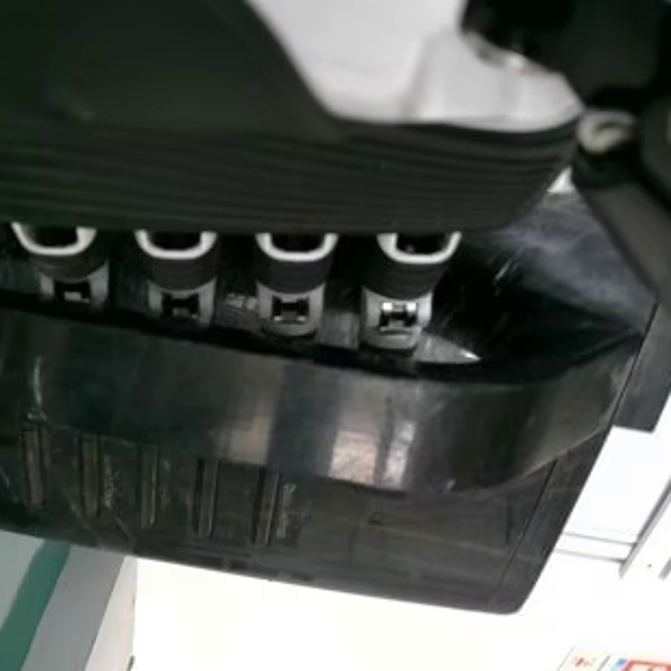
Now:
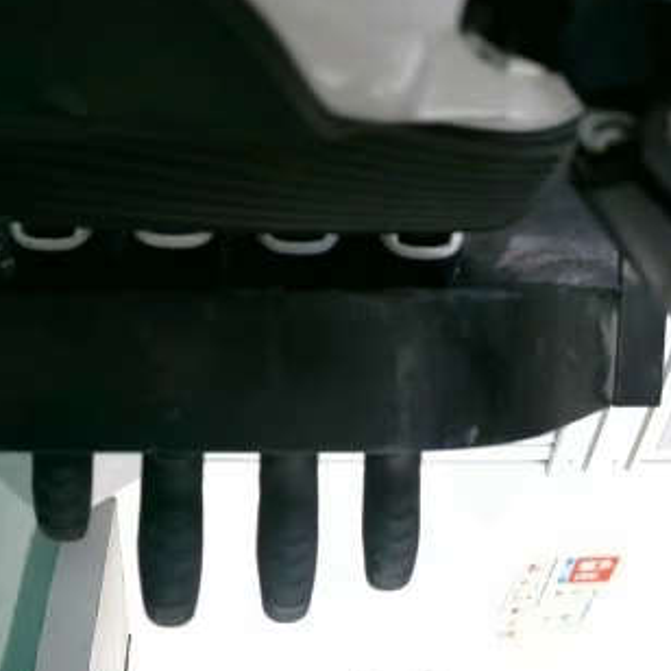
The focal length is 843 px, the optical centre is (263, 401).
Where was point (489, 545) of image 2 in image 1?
[539, 631]
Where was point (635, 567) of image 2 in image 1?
out of view
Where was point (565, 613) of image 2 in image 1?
out of view
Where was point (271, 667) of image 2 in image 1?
out of view
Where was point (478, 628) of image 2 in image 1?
out of view
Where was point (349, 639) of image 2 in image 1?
out of view
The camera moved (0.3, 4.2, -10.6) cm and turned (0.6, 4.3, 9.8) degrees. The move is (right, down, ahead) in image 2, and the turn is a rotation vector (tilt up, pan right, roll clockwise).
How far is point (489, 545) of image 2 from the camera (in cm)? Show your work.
In image 1: (539, 631)
Lens distortion: too large to triangulate
Estimated depth ≈ 107.6 cm
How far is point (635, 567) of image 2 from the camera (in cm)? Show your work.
In image 1: out of view, so can't triangulate
Estimated depth ≈ 110.9 cm
